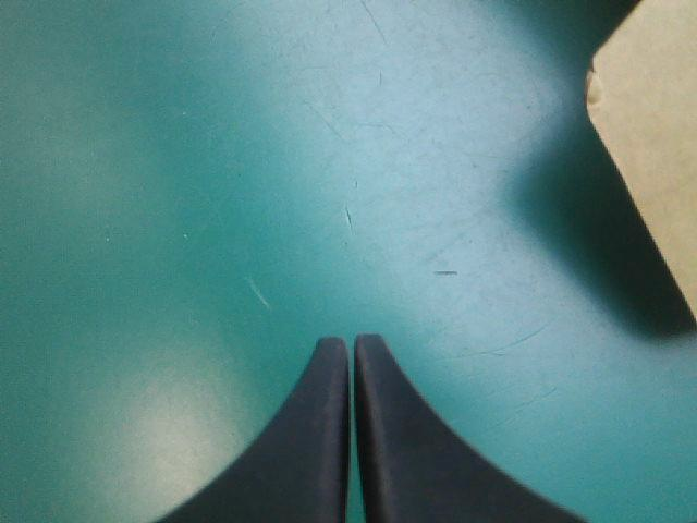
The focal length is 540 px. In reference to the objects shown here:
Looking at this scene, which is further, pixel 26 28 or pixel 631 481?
pixel 26 28

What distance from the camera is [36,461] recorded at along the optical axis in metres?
0.244

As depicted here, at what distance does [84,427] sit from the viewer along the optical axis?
245 millimetres

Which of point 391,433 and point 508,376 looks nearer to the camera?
point 391,433

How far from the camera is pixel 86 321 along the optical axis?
25.5 centimetres

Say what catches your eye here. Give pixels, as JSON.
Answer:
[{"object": "lid", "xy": [653, 142]}]

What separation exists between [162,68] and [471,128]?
0.158m

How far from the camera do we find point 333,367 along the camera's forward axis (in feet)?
0.328

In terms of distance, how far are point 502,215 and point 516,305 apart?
0.041 metres

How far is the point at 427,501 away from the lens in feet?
0.200

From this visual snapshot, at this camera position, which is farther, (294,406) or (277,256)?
(277,256)

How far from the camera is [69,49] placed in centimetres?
28.5

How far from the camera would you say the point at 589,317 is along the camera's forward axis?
23.3 centimetres

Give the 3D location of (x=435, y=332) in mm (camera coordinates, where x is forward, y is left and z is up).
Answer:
(238, -40, -43)

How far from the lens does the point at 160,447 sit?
240 mm

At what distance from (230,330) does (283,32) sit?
15.1 centimetres

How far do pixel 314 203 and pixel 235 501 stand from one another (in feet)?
0.650

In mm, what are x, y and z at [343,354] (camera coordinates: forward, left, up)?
(107, 0, -24)
